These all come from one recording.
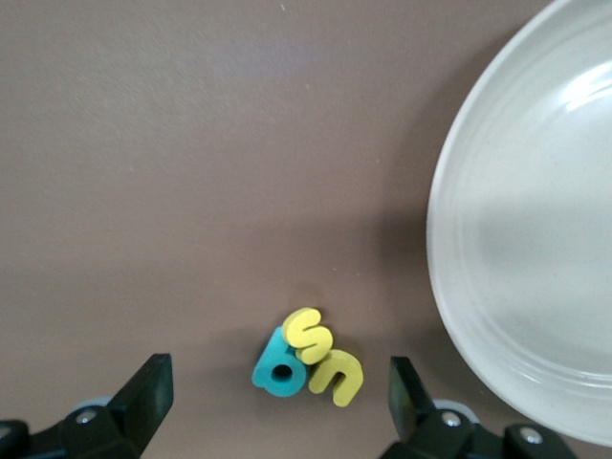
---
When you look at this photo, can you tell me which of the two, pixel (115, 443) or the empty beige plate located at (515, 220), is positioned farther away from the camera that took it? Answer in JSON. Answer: {"value": "empty beige plate located at (515, 220)"}
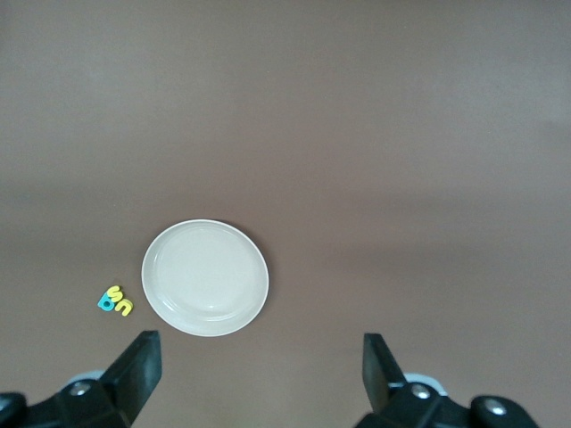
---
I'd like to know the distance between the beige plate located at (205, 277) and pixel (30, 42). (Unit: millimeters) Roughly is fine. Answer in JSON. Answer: {"value_mm": 416}
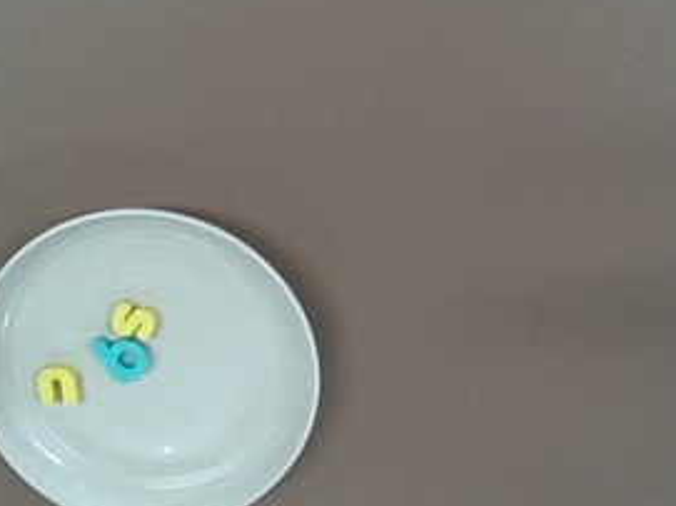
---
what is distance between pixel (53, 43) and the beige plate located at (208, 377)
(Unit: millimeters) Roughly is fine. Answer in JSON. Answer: {"value_mm": 207}
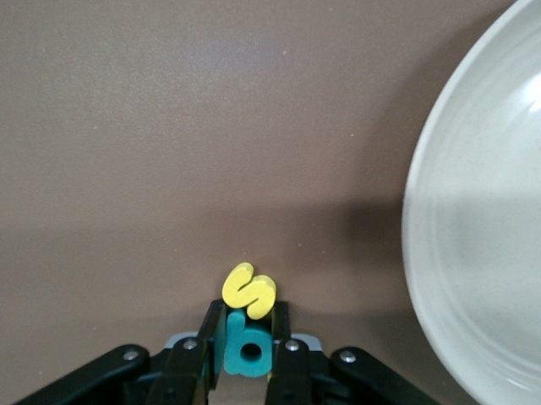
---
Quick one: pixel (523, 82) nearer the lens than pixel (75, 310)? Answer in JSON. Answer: {"value": true}
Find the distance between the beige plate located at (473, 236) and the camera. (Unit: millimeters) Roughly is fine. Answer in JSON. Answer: {"value_mm": 140}
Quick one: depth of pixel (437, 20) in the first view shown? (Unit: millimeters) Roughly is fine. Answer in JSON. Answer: {"value_mm": 156}
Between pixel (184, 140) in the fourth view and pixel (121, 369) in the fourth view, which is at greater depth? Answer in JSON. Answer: {"value": "pixel (184, 140) in the fourth view"}
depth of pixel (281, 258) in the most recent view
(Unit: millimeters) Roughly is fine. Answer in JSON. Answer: {"value_mm": 152}
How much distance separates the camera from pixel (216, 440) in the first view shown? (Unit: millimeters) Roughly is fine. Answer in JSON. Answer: {"value_mm": 198}
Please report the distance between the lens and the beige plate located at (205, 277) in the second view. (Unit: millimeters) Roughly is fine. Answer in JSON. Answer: {"value_mm": 556}
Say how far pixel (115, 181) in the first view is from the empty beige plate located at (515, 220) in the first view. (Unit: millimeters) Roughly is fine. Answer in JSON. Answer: {"value_mm": 187}
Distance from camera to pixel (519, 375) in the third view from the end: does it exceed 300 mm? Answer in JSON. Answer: {"value": true}
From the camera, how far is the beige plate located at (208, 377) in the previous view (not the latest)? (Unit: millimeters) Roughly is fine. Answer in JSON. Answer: {"value_mm": 569}
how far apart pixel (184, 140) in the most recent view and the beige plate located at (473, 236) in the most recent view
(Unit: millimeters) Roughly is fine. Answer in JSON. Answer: {"value_mm": 134}
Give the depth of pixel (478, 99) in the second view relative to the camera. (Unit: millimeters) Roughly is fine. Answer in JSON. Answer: {"value_mm": 494}
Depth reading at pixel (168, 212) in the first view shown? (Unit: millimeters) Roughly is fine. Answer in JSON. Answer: {"value_mm": 177}
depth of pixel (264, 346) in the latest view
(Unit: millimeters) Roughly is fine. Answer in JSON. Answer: {"value_mm": 137}
